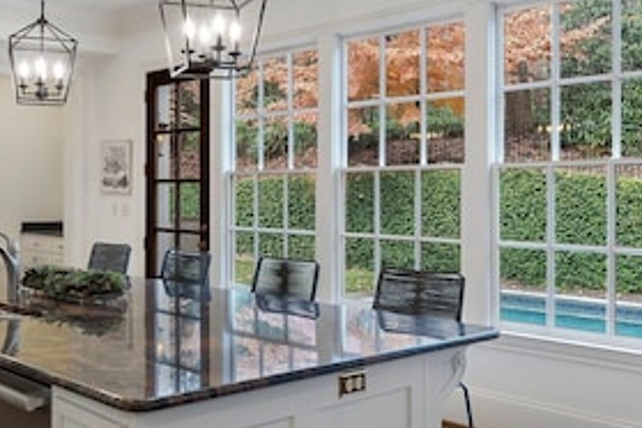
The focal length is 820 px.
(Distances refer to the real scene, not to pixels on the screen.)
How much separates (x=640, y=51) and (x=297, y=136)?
230 cm

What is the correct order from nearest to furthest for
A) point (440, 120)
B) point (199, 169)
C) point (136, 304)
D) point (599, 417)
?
point (136, 304), point (599, 417), point (440, 120), point (199, 169)

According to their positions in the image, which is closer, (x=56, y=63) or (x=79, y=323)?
(x=79, y=323)

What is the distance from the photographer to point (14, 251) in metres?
3.46

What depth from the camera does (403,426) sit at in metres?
2.44

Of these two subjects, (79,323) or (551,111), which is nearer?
(79,323)

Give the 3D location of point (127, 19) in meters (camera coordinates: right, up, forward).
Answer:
(-1.73, 1.73, 7.17)

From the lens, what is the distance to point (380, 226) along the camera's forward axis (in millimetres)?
5396

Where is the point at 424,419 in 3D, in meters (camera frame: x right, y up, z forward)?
(0.30, -0.62, 2.50)

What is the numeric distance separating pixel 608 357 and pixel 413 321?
5.86 feet

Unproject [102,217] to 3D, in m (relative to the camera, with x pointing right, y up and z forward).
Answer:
(-2.04, -0.03, 7.43)

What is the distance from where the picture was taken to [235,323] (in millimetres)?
2787

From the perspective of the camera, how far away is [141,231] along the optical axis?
707cm

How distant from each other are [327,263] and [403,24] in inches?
63.6

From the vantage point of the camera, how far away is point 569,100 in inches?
185

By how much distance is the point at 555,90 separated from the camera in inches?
187

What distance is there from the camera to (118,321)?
9.27 feet

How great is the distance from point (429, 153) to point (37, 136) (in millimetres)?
5445

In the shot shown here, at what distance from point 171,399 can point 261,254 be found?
176 inches

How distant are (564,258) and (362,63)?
1.86 meters

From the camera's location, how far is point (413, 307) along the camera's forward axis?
3.44 meters

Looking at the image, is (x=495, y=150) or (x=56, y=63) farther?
(x=495, y=150)

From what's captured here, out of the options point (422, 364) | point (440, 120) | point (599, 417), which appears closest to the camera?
point (422, 364)
